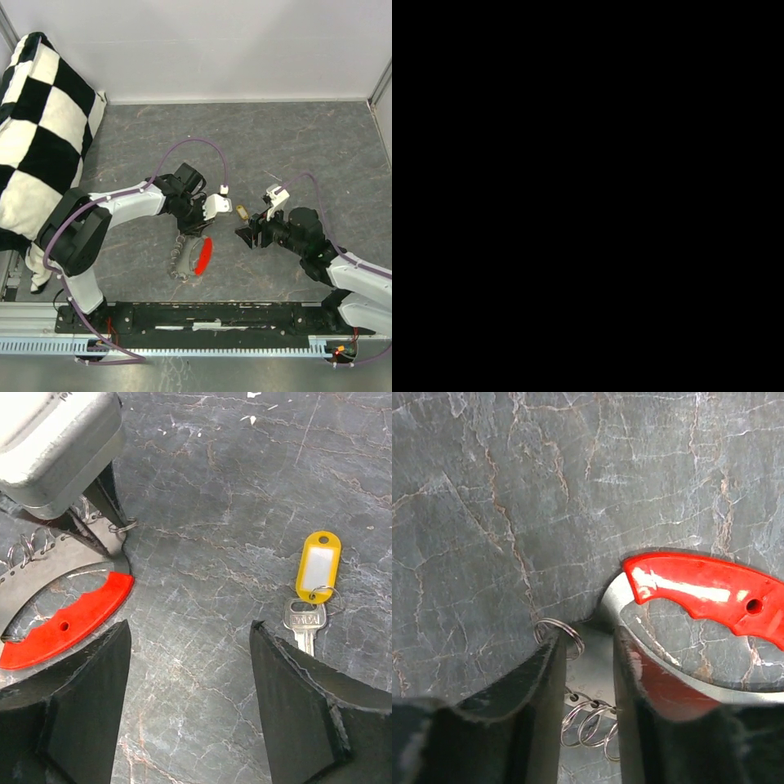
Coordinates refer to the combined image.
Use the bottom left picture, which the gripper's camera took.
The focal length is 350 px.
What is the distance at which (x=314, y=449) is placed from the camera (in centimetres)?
24.6

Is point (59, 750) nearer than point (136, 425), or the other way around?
point (59, 750)

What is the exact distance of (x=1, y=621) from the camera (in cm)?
27.6

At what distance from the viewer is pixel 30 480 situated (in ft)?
0.293

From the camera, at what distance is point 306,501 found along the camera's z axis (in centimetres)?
23.5

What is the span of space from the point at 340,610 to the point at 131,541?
153mm

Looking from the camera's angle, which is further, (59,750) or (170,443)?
(170,443)

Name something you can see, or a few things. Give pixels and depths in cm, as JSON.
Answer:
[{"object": "yellow tag", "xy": [318, 565], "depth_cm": 21.4}, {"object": "grey key", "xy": [304, 622], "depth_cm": 21.0}]

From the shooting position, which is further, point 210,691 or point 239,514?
point 239,514

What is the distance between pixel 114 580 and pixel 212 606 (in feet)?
0.247

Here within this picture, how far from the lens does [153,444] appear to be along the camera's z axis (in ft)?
0.946

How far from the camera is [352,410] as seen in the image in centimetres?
24.6

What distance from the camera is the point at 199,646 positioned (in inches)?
8.86

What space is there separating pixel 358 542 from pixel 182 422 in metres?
0.169

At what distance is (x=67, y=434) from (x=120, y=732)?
18.6cm

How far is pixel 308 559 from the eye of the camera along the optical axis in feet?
0.713

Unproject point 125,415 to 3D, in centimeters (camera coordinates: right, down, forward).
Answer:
(-6.2, -15.1, 30.8)

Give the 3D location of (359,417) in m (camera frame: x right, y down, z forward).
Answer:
(0.113, -0.118, 0.243)
